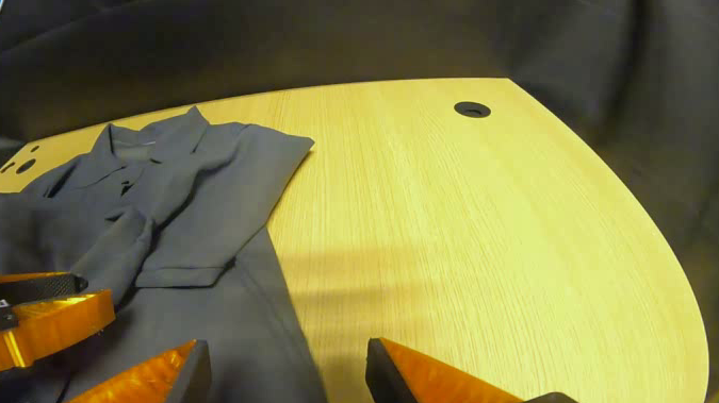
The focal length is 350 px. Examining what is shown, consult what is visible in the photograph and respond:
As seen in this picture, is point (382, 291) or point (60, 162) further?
point (60, 162)

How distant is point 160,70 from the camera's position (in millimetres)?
454

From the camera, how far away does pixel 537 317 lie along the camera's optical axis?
20.4 centimetres

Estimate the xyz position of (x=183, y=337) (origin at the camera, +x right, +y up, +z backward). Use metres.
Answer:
(-0.115, -0.108, -0.194)

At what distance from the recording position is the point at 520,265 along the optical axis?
0.241m

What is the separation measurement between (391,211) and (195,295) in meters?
0.180

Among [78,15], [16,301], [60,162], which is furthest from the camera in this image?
[60,162]

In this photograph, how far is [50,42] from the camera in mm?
324

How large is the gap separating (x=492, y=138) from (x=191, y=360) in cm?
40.4

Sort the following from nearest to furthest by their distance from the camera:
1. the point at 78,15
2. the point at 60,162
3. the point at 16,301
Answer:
1. the point at 16,301
2. the point at 78,15
3. the point at 60,162

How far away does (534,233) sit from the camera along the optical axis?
26.6 centimetres

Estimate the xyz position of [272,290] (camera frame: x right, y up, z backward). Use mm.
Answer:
(-57, -69, -216)

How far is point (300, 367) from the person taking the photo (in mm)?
180

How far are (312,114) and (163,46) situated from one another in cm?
27.0

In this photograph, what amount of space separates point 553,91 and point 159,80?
71.7 centimetres

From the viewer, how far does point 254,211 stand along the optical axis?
273mm

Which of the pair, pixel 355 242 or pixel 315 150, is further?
pixel 315 150

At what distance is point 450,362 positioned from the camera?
0.187 metres

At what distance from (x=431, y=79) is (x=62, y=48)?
0.637 m

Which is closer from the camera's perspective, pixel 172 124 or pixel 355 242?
pixel 355 242

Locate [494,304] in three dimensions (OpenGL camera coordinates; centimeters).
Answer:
(9.8, -7.9, -21.7)

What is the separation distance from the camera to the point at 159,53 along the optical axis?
1.393 ft

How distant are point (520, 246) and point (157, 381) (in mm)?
263
